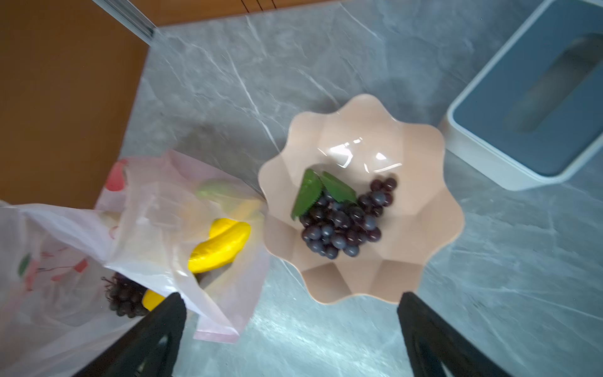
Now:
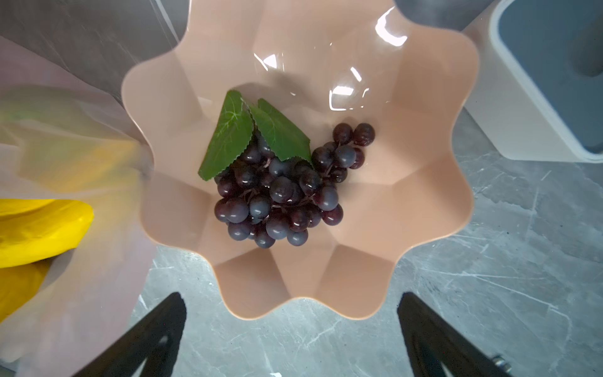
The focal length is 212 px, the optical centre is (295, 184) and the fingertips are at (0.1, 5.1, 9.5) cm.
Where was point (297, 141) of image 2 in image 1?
[347, 192]
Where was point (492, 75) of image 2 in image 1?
[463, 142]
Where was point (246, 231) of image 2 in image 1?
[320, 245]
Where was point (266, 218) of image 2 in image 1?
[331, 237]
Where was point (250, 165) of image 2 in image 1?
[320, 207]
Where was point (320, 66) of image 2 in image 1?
[357, 150]
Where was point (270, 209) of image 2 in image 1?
[334, 232]
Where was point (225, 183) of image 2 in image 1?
[306, 219]
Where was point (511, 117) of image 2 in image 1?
[489, 162]
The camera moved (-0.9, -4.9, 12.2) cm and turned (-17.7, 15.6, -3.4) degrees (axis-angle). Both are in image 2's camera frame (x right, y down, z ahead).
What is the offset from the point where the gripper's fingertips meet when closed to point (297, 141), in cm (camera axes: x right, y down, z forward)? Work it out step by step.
Same point in image 1: (347, 192)
Lens distortion: small, but non-square pixels can throw off triangulation
Estimated depth: about 17.4 cm
Right of the camera: about 0.2 cm
Down from the camera: about -3.3 cm
From the fingertips = (right, down, depth) - fingertips = (0.2, -3.3, 17.4) - (0.1, 5.1, 9.5) = (0.1, -8.4, 7.9) cm
Between the fingers? no
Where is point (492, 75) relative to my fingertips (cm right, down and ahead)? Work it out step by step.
Same point in image 1: (463, 142)
Lens distortion: small
With the camera's turn undone = (463, 142) rotated by (17.7, -15.6, 3.4) degrees = (399, 89)
Disparity in x = 399 - 492 = -93 px
Pixels from centre = 399 - 295 = 104 px
Depth = (focal length * move right - pixels from centre * move ahead) / disparity = (212 * (-0.9) - 104 * 12.2) / (-93) = (-190.8 - 1268.8) / (-93) = -1459.6 / (-93) = 15.7 cm
Right of the camera: about 14.7 cm
Down from the camera: about -7.5 cm
From the fingertips = (right, down, depth) - fingertips = (14.7, -7.5, 15.7) - (0.1, 5.1, 9.5) = (14.6, -12.6, 6.2) cm
Between the fingers? no
